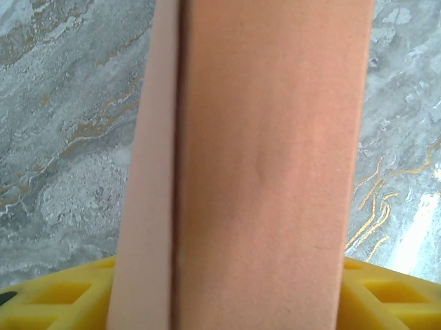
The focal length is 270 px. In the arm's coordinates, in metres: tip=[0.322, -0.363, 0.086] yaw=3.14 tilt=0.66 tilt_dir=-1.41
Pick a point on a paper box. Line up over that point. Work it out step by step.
Paper box: pixel (262, 172)
Going straight down, the gripper lands at: (227, 266)
Offset right in the picture ≈ 0.012 m
Offset up in the picture ≈ 0.024 m
Picture right, in the arm's axes = (cos(yaw), sin(yaw)) = (cos(3.14), sin(3.14)) = (-1.000, 0.002)
Picture up, in the arm's axes = (-sin(yaw), cos(yaw)) = (-0.002, -1.000)
Move = offset right * picture right + offset up * picture up = 0.012 * (-1.000, 0.002) + 0.024 * (-0.002, -1.000) = (-0.012, -0.024) m
New position = tip + move = (0.322, -0.363) + (-0.012, -0.024) = (0.310, -0.387) m
Length of the move = sqrt((-0.012)^2 + (-0.024)^2) = 0.027 m
Lined up before the move (within 0.02 m)? 0.027 >= 0.02, so no
